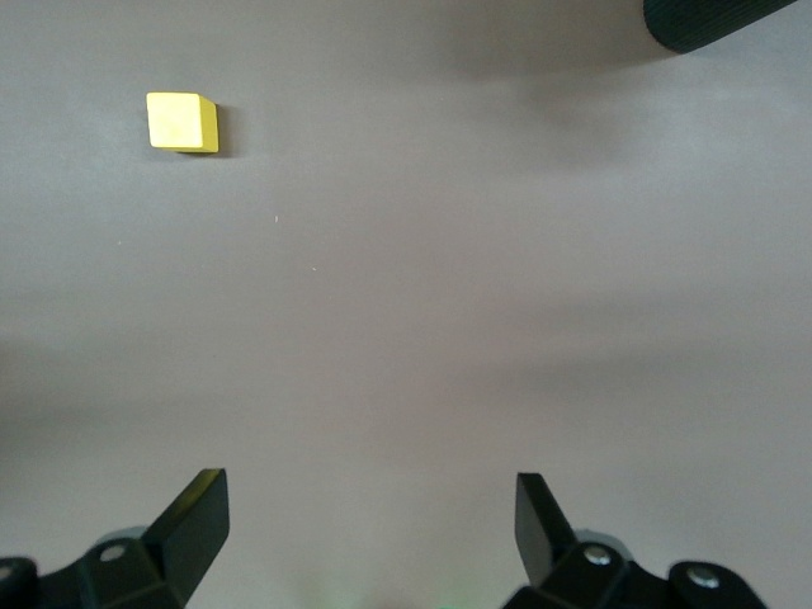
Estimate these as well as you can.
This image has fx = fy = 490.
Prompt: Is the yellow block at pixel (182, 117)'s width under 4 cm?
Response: No.

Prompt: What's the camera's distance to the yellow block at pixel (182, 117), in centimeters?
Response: 45.8

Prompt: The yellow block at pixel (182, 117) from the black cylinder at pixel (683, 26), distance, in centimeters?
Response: 48.1

